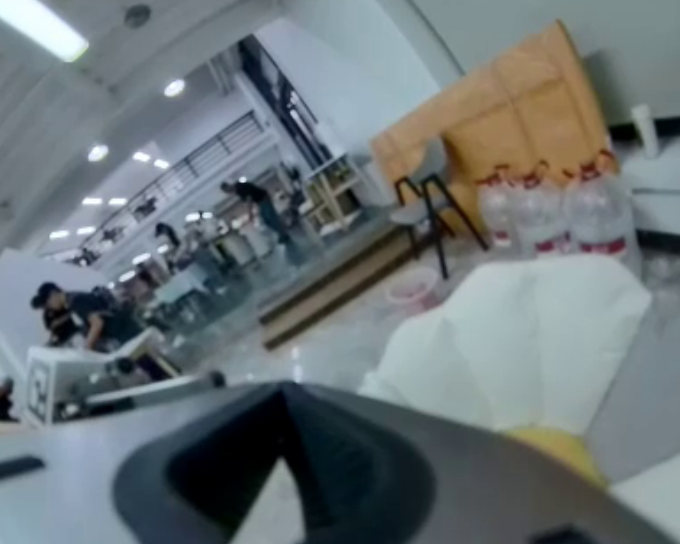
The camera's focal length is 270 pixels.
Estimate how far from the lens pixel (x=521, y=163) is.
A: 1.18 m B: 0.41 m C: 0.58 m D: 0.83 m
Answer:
A: 1.18 m
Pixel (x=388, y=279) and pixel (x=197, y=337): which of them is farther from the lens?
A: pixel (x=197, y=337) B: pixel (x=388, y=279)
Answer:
A: pixel (x=197, y=337)
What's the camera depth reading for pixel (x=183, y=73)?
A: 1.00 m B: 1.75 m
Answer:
B: 1.75 m
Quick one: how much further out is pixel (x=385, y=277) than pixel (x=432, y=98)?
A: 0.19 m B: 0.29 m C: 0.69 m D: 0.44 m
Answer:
C: 0.69 m
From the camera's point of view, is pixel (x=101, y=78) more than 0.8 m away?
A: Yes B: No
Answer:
A: Yes
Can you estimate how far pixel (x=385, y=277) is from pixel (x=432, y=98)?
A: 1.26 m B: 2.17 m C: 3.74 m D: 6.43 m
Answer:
A: 1.26 m
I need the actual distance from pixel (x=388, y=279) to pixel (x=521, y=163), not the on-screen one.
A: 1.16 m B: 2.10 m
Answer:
A: 1.16 m
